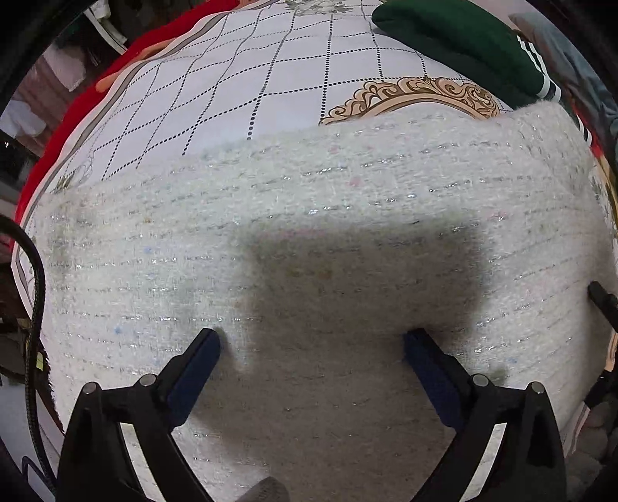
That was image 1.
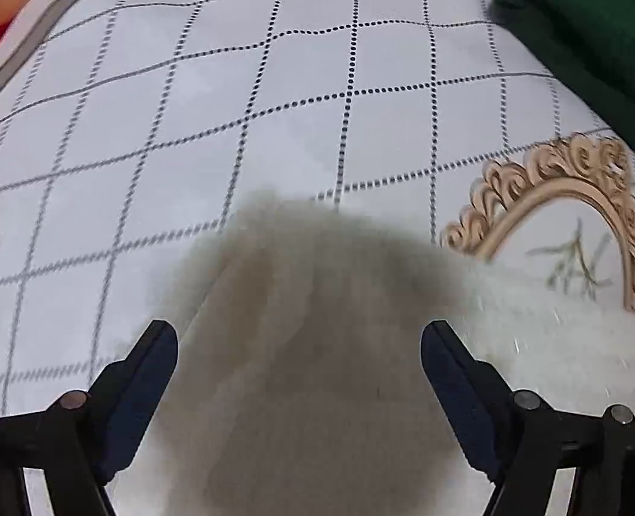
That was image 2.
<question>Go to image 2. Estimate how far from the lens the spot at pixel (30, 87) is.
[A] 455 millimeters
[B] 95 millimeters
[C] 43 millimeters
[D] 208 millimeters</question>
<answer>D</answer>
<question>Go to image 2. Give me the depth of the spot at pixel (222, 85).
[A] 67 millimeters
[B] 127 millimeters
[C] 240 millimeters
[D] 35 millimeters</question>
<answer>C</answer>
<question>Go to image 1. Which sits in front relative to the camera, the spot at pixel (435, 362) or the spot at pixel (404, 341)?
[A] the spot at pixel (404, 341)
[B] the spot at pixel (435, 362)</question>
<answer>B</answer>
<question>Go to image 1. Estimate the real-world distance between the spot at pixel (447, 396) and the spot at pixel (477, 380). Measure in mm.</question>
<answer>13 millimeters.</answer>
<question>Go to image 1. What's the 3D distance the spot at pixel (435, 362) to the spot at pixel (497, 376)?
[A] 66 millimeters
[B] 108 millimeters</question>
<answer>A</answer>
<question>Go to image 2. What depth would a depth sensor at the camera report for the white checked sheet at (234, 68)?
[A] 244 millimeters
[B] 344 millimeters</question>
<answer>A</answer>
